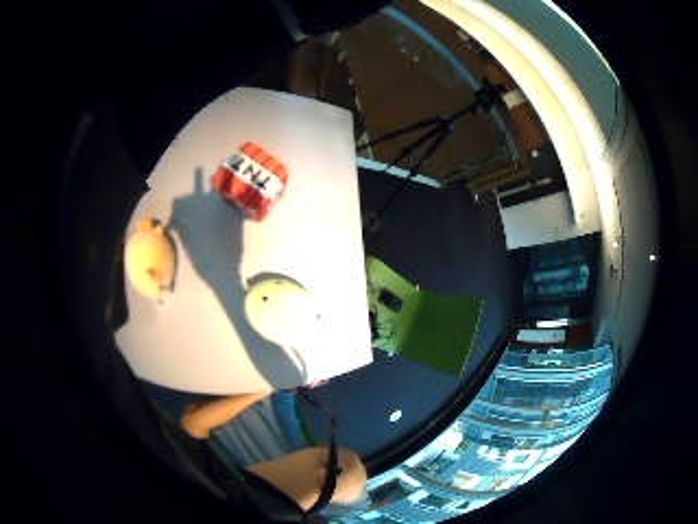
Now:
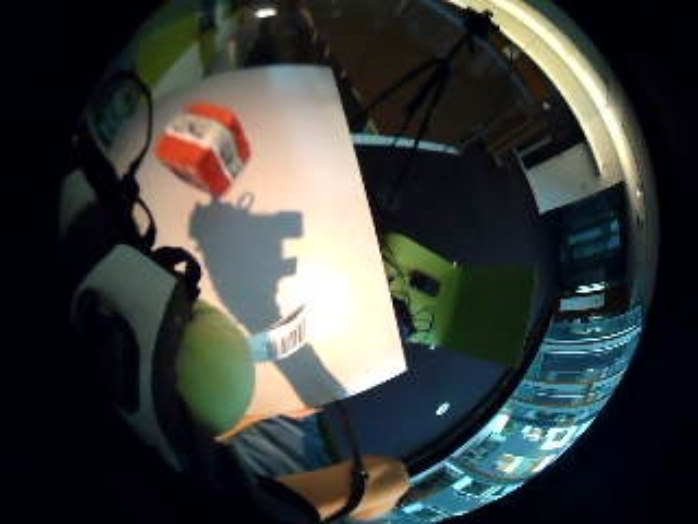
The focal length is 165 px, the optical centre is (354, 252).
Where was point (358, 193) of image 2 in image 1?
[357, 236]
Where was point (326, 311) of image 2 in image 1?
[325, 316]
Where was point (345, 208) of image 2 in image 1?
[347, 247]
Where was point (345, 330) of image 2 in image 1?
[336, 330]
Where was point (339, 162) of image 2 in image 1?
[347, 211]
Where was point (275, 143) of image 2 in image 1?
[304, 185]
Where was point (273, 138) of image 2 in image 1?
[303, 180]
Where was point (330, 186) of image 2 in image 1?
[339, 230]
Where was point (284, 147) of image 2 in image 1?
[311, 190]
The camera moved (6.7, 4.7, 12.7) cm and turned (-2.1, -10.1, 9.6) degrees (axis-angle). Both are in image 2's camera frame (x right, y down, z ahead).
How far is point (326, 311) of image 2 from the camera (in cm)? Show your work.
Match in image 1: (325, 316)
Lens distortion: small
Corrected for the turn = (325, 316) rotated by (2.1, 10.1, -9.6) degrees = (365, 310)
Parallax in x = 365 − 326 = 39 px
Pixels from centre = 365 − 354 = 11 px
Depth = (focal length × move right − pixels from centre × move ahead) / parallax = (165 × 6.7 − 11 × 12.7) / 39 = (1105.5 − 139.7) / 39 = 965.8 / 39 = 24.8 cm
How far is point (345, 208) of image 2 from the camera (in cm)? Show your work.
Match in image 1: (347, 247)
Lens distortion: small
Corrected for the turn = (347, 247) rotated by (2.1, 10.1, -9.6) degrees = (375, 240)
Parallax in y = 240 − 208 = 32 px
Pixels from centre = 240 − 252 = -12 px
Depth = (focal length × move down − pixels from centre × move ahead) / parallax = (165 × 4.7 − (-12) × 12.7) / 32 = (775.5 − (-152.4)) / 32 = 927.9 / 32 = 29.0 cm
